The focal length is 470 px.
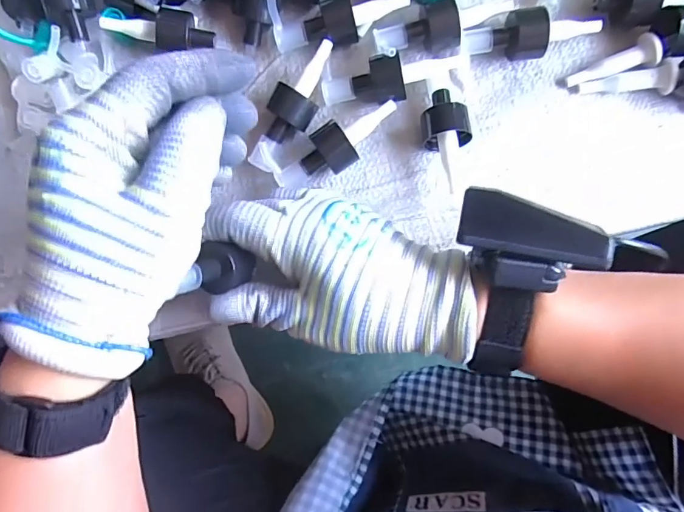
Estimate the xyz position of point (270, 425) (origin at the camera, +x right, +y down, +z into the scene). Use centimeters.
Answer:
(-10.8, 25.6, 70.7)

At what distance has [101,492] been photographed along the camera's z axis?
22.5 cm

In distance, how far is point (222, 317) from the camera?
0.260 m

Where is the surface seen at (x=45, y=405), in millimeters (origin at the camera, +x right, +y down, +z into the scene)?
(-118, 60, 187)

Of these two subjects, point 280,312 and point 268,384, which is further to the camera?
point 268,384

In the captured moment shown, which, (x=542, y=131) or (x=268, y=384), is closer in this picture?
(x=542, y=131)

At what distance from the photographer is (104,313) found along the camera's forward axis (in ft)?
0.601

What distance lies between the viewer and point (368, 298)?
23.8 centimetres

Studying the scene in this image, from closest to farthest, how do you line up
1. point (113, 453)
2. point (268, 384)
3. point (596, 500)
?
1. point (113, 453)
2. point (596, 500)
3. point (268, 384)

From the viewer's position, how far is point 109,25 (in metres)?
0.297

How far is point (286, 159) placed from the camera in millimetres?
316

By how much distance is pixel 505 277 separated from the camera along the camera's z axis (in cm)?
22.7

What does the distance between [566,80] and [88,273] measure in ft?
1.011

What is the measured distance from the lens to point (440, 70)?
311 mm

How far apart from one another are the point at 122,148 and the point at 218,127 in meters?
0.042

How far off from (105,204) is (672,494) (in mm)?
365

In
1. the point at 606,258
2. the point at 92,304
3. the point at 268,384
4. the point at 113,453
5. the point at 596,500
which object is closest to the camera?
the point at 92,304

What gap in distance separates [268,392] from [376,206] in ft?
1.634

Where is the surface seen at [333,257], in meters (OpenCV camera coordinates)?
(-0.004, 0.001, 0.237)

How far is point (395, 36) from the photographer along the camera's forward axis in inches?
11.82

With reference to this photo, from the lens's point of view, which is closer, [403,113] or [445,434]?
[403,113]

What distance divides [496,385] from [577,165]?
0.592 ft

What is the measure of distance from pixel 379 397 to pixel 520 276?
19.2 cm
